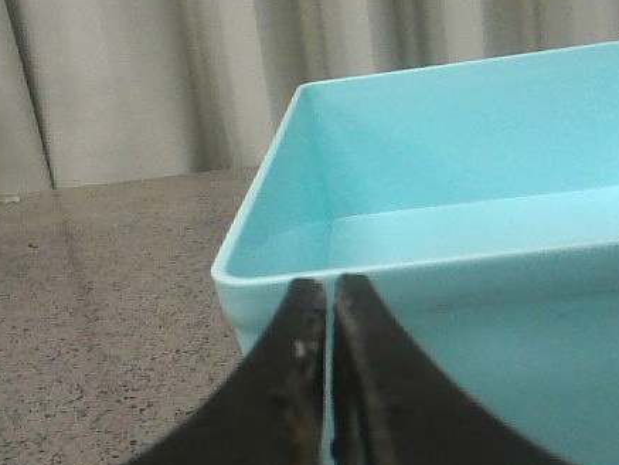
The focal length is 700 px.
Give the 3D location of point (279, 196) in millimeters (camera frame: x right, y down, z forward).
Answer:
(-13, -15, 297)

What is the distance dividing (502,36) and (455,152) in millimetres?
228

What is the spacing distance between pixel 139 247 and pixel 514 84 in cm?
28.4

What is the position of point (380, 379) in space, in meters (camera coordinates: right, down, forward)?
(0.008, 0.016, 0.080)

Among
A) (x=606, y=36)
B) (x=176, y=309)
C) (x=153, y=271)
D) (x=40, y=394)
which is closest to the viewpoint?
(x=40, y=394)

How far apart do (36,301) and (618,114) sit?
1.280ft

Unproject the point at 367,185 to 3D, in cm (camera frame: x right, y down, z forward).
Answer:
(4.0, -3.3, 48.1)

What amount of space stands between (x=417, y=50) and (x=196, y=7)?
21.9cm

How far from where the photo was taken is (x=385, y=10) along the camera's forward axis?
0.633m

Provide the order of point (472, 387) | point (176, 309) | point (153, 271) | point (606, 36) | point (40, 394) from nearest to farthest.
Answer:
point (472, 387) → point (40, 394) → point (176, 309) → point (153, 271) → point (606, 36)

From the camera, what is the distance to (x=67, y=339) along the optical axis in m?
0.393

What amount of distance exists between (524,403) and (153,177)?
1.743 feet

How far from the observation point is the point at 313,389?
80 mm

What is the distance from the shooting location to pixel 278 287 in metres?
0.182

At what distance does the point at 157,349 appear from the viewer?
0.368 meters

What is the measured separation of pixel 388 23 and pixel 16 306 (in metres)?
0.402

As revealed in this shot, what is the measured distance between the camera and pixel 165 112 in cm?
65.9

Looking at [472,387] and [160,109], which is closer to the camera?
[472,387]

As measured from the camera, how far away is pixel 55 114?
0.671 m

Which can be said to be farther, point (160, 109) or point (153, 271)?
point (160, 109)

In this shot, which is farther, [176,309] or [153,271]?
[153,271]

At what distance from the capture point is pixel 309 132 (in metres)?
0.438

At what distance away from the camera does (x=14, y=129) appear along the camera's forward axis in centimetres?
66.4
